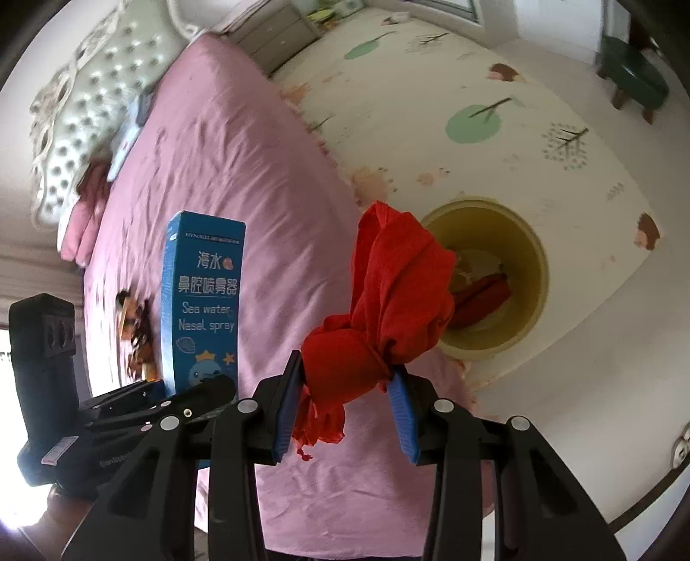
> Compute the depth of the knotted red plastic bag at (x=388, y=319) in camera coordinates.
About 0.093 m
> From the camera's point of view, which is nearer: the patterned floor mat at (x=473, y=86) or point (x=465, y=338)?
Point (x=465, y=338)
> What distance separates the pink bedsheet at (x=225, y=171) from the camera?
About 0.366 m
> Please tell me the depth of point (x=145, y=171) as seen from the camera.
About 0.621 m
> Depth of point (x=134, y=374) from the viewer?
About 0.454 m
> Can you tell how far point (x=355, y=471) is from the camera?
About 0.209 m
> What's the depth to point (x=398, y=166)?
About 0.768 m
